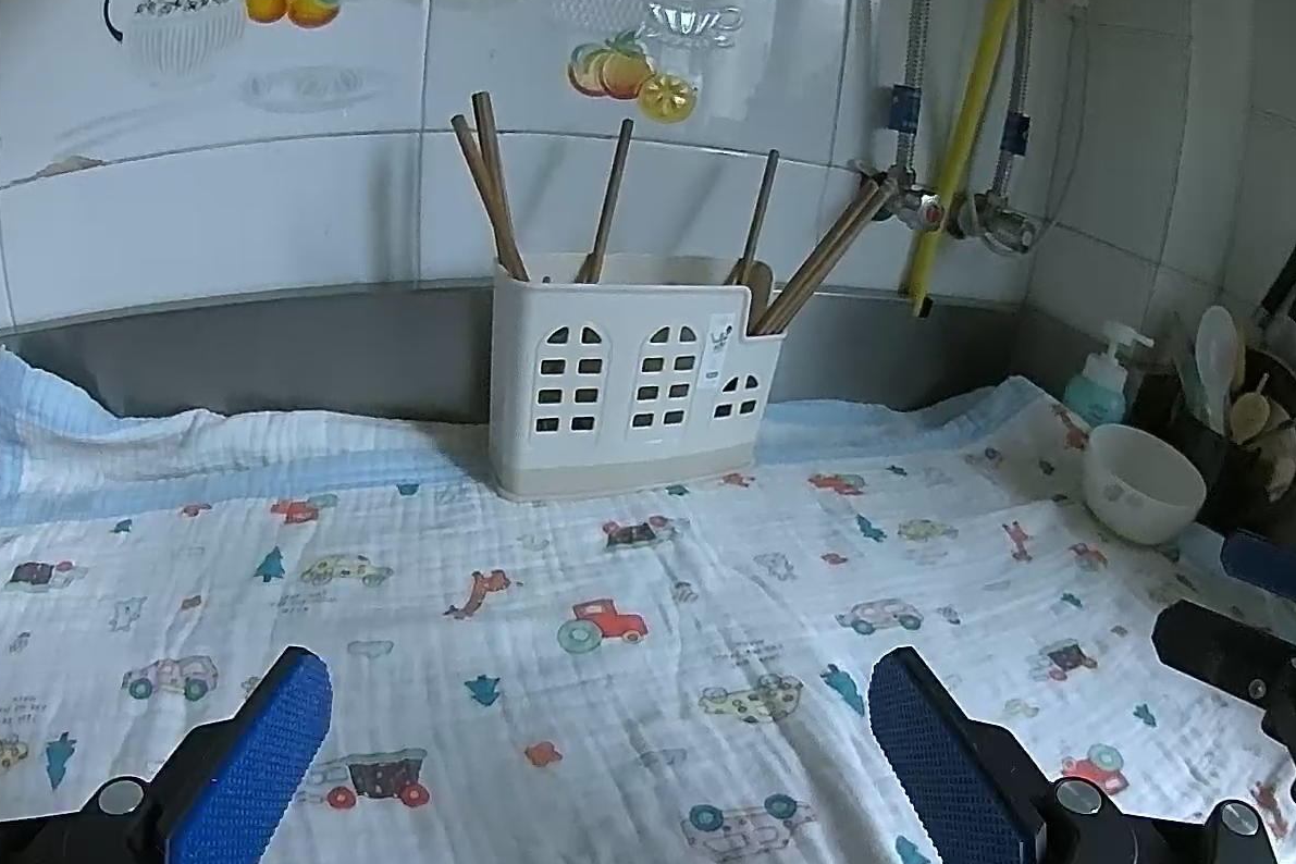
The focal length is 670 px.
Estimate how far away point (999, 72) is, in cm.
46.1
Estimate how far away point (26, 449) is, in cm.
35.5
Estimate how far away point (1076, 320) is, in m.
0.585
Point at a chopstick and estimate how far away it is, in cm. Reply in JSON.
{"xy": [867, 198], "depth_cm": 33.9}
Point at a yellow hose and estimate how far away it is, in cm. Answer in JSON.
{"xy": [959, 155], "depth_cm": 49.9}
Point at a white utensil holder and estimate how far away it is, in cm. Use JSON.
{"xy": [632, 381], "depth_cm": 40.2}
